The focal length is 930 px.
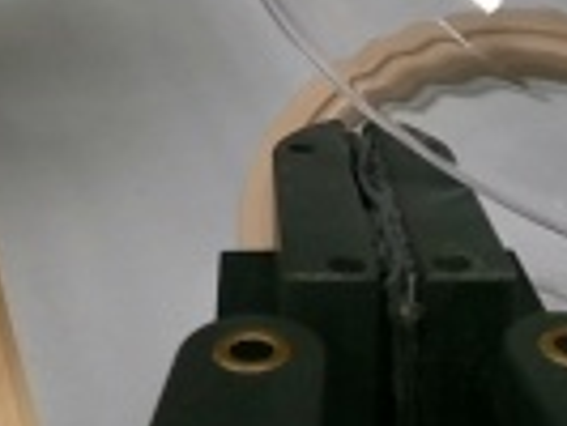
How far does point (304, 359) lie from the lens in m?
0.07

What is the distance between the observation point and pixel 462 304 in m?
0.08

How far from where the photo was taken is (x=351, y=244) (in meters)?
0.08

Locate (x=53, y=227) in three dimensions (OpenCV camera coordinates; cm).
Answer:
(-6.6, 0.4, 26.7)

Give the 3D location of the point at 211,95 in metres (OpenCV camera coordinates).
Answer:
(-0.022, -0.036, 0.283)

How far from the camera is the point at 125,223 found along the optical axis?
263 mm

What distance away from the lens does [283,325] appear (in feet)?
0.25

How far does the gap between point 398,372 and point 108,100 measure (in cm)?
22.6

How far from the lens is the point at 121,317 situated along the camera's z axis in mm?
247

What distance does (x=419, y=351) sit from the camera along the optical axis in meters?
0.08

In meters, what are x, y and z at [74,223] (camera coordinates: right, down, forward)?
(-0.060, 0.003, 0.266)

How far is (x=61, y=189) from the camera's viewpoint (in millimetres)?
274

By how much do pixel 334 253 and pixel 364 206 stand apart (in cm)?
1.1

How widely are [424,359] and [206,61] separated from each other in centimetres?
22.6

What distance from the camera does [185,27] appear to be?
11.85 inches
